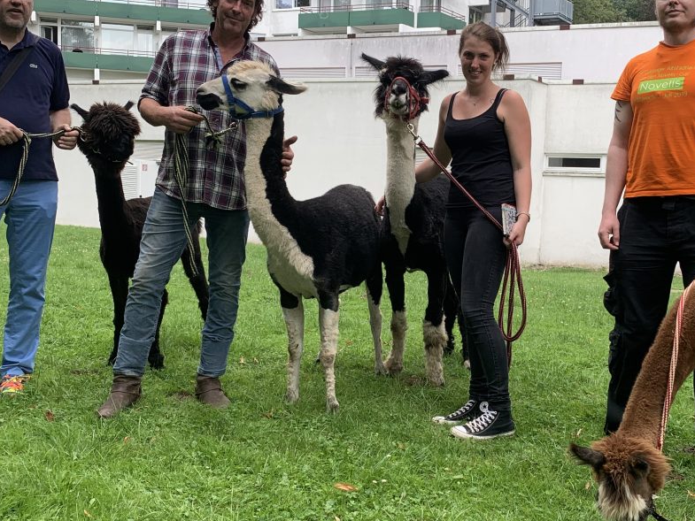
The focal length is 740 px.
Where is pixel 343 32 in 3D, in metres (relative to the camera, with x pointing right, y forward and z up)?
(-0.18, 42.93, 13.20)

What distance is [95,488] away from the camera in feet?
11.6

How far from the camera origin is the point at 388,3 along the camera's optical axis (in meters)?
42.1

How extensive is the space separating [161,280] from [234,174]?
812 mm

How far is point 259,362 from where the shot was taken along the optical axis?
6309mm

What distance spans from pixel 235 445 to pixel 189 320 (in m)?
3.56

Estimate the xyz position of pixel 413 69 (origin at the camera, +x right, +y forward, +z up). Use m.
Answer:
(0.46, 5.05, 1.31)

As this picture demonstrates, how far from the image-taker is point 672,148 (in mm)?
3659

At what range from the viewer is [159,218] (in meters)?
4.73

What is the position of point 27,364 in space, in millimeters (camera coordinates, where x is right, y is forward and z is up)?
(-2122, 5205, -701)

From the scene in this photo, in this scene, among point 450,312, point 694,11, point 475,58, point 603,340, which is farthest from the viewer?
point 603,340

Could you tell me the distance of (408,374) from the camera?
6.11 meters

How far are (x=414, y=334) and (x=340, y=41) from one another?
876 inches

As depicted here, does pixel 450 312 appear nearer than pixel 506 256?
No

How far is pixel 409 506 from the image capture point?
11.5 ft

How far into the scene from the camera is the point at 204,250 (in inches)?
499

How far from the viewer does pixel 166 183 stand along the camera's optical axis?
185 inches

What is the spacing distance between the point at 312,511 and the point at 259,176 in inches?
82.7

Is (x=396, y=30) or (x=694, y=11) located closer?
(x=694, y=11)

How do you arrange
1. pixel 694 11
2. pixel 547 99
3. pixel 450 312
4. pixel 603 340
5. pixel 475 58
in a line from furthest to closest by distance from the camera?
1. pixel 547 99
2. pixel 603 340
3. pixel 450 312
4. pixel 475 58
5. pixel 694 11

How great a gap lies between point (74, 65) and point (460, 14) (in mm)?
22562

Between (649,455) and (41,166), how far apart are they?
13.2ft
